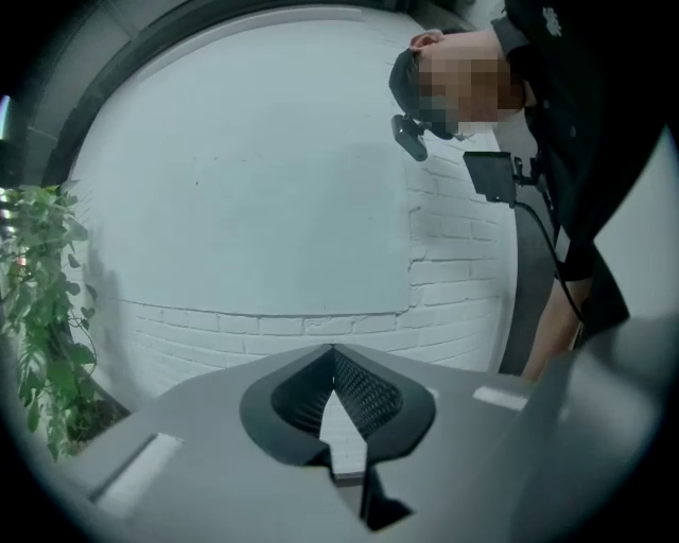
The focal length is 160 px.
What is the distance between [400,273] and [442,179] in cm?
30.6

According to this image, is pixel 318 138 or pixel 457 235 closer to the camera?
pixel 318 138

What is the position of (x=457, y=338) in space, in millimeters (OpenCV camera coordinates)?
(368, 214, 410)

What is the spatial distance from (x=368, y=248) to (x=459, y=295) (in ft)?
1.018

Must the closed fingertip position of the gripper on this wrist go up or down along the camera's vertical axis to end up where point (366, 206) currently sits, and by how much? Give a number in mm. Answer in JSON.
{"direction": "up", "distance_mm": 206}

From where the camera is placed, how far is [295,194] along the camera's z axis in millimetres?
352

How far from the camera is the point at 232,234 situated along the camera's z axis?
1.137ft

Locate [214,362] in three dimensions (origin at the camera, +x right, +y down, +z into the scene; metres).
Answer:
(-0.367, 0.272, 0.363)

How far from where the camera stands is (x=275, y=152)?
34.1 cm

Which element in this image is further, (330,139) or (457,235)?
(457,235)

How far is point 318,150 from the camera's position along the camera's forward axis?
34.9 centimetres

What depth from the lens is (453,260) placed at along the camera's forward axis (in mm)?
393

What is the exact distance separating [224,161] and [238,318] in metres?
0.426

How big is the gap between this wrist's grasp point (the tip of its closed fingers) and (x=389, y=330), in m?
0.323

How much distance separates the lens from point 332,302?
37.1cm

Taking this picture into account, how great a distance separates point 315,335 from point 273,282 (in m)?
0.165

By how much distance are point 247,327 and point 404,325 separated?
1.336ft

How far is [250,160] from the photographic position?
0.338 m

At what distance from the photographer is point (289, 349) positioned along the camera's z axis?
37.5 cm

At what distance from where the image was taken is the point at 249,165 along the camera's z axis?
13.35 inches

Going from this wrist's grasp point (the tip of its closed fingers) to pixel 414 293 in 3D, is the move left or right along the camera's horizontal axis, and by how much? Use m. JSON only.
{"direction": "right", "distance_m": 0.185}

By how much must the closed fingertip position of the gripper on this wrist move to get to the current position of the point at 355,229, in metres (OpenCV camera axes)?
(0.031, -0.148, 0.256)

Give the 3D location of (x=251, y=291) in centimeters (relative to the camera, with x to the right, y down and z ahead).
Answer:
(-21.1, 5.1, 35.7)

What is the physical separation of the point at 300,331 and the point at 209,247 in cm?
31.8
